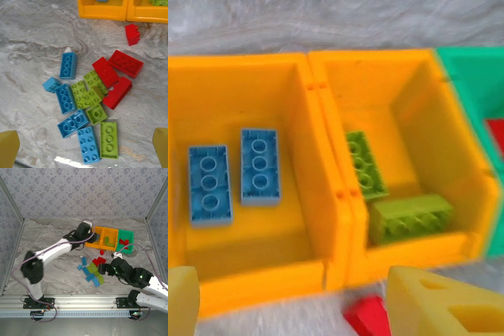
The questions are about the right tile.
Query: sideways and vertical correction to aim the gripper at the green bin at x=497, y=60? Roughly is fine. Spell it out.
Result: twenty centimetres right; one centimetre up
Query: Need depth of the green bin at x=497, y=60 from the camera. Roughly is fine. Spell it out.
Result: thirty-three centimetres
